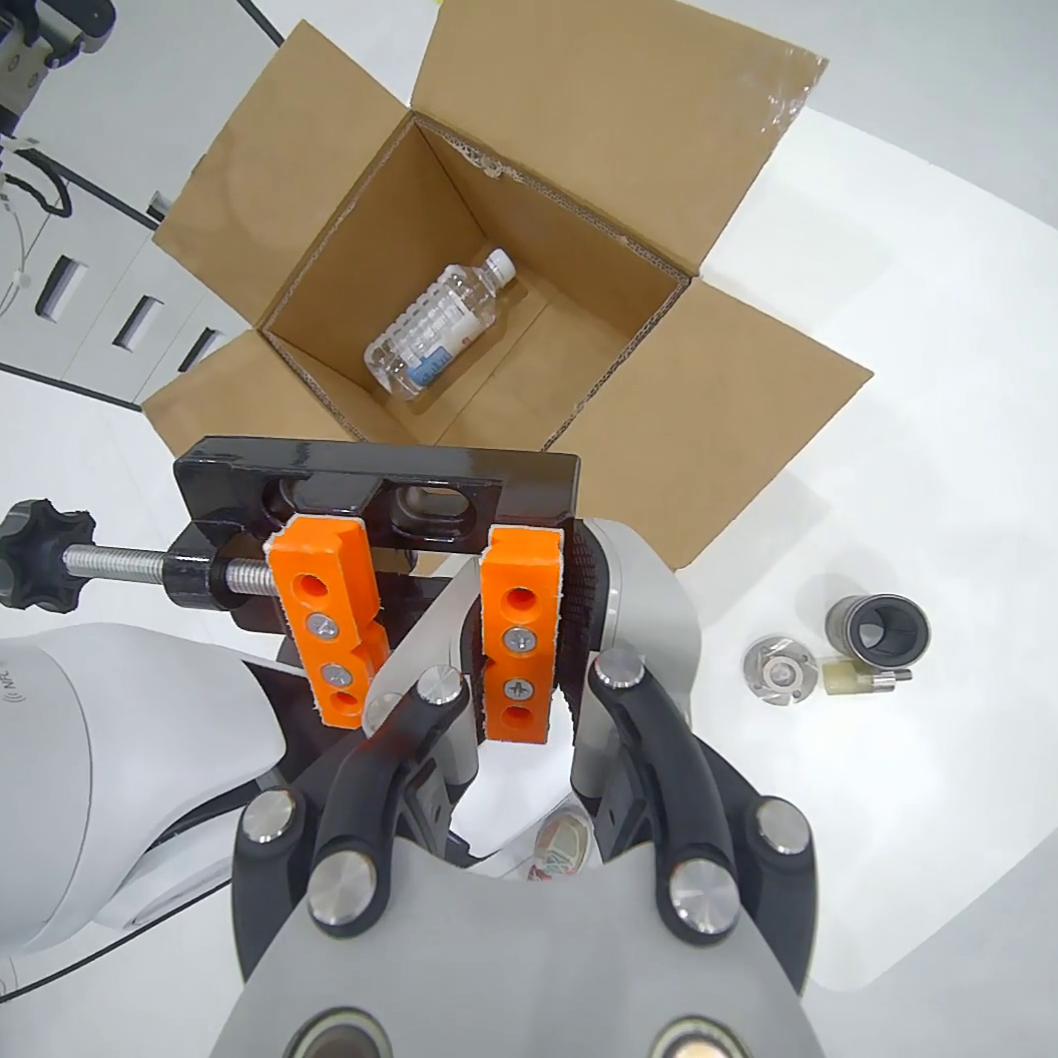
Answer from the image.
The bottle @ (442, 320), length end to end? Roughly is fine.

0.19 m

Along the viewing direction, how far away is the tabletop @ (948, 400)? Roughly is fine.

0.38 m

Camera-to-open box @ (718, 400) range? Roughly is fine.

0.28 m

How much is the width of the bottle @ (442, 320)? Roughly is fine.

0.07 m

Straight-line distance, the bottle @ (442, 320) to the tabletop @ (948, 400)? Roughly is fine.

0.46 m

